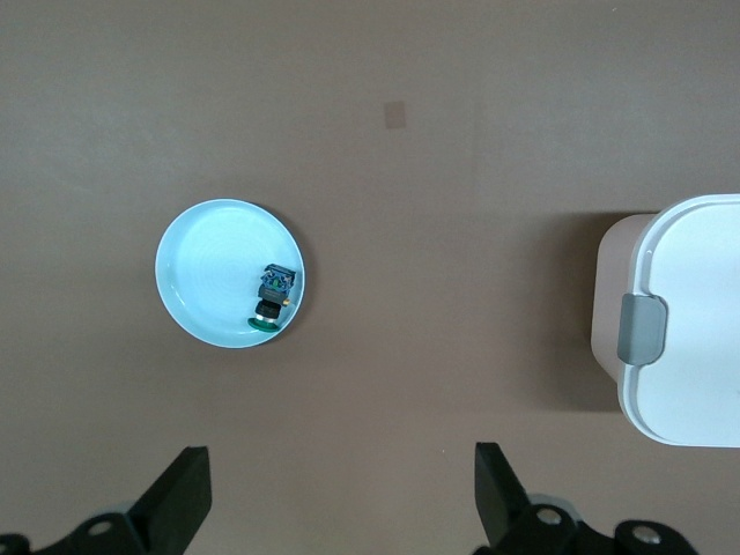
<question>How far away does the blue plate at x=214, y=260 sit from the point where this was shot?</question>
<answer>22 in</answer>
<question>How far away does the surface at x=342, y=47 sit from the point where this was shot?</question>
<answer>20 in</answer>
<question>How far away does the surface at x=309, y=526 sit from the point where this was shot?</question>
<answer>25 in</answer>
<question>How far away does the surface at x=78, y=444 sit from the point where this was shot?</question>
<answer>24 in</answer>
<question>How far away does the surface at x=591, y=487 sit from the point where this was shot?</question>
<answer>23 in</answer>
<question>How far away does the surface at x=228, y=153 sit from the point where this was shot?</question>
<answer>21 in</answer>
